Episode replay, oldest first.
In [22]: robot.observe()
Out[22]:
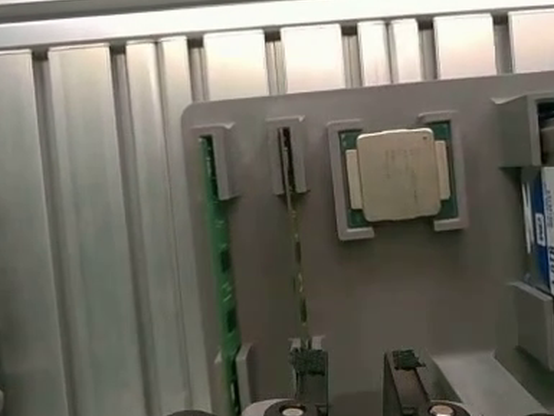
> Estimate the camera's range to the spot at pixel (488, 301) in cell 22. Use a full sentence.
As far as I can tell, the spot at pixel (488, 301) in cell 22 is 28.5 cm from the camera.
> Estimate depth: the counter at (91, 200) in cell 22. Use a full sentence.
In camera coordinates, the counter at (91, 200) in cell 22 has a depth of 30.6 cm.
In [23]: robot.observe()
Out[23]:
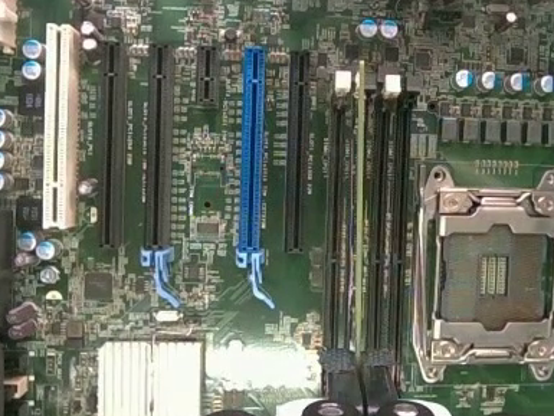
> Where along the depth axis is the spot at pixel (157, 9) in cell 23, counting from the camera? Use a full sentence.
As far as I can tell, the spot at pixel (157, 9) in cell 23 is 25.8 cm from the camera.
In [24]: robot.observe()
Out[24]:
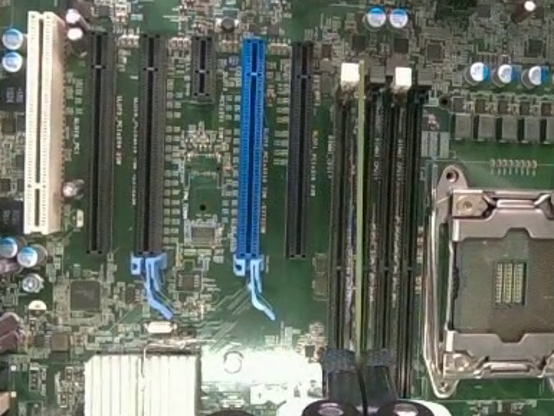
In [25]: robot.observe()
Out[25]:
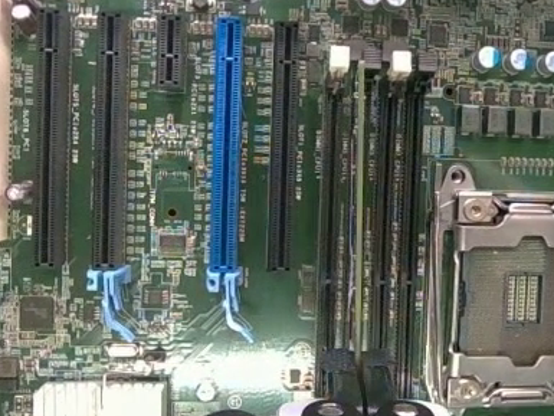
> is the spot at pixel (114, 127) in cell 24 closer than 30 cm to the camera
yes
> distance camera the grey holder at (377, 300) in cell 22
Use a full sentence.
The distance from the camera to the grey holder at (377, 300) in cell 22 is 28.8 cm.
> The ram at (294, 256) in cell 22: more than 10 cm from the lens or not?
yes
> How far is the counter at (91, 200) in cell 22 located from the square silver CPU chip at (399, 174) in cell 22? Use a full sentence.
As the crow flies, the counter at (91, 200) in cell 22 to the square silver CPU chip at (399, 174) in cell 22 is 16.0 cm.
